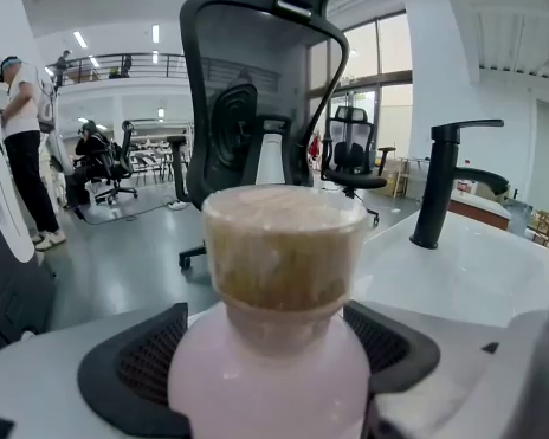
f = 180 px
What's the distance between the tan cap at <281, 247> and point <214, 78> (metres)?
approx. 0.534 metres

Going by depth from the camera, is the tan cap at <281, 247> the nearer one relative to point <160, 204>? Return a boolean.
true

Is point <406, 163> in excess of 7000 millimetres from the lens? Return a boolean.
false

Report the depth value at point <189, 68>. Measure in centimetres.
approx. 34.0 centimetres

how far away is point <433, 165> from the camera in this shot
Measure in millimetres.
approx. 201 millimetres

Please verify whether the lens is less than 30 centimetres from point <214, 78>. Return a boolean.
false

